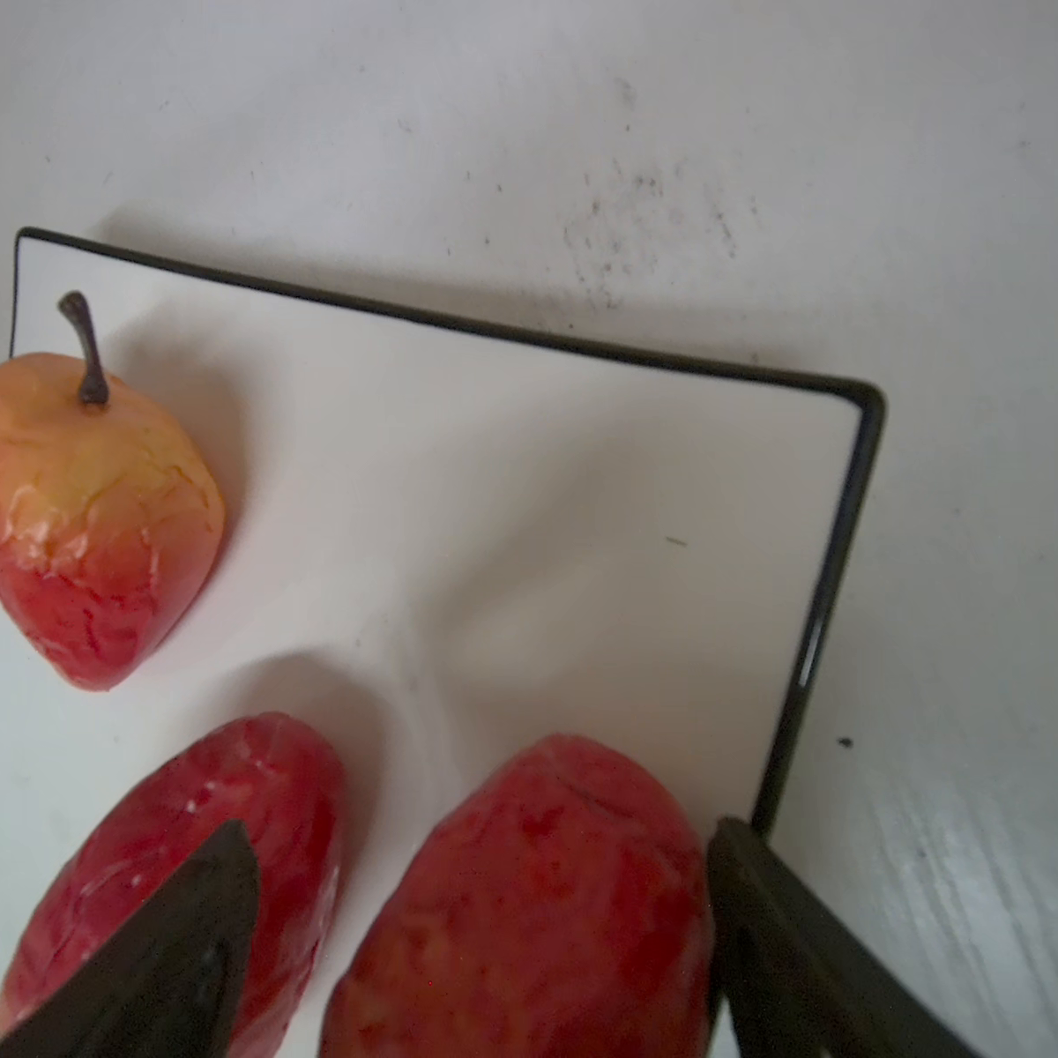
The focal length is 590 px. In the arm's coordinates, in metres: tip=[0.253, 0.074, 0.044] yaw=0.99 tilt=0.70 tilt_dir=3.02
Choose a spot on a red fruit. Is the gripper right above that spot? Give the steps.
Red fruit: pixel (541, 938)
Spot straight below the gripper: (474, 853)
Gap right in the picture ≈ 0.014 m
Gap up in the picture ≈ -0.004 m
Picture right, in the arm's axes = (cos(yaw), sin(yaw)) = (cos(0.99), sin(0.99)) = (0.549, 0.836)
Picture up, in the arm's axes = (-sin(yaw), cos(yaw)) = (-0.836, 0.549)
Move = gap right × picture right + gap up × picture up = 0.014 × (0.549, 0.836) + (-0.004) × (-0.836, 0.549) = (0.011, 0.010) m
Goal = tip + move = (0.253, 0.074) + (0.011, 0.010) = (0.264, 0.084) m
Length of the move = √(0.011² + 0.010²) = 0.015 m
Lined up (within 0.02 m)? 0.015 < 0.02, so yes
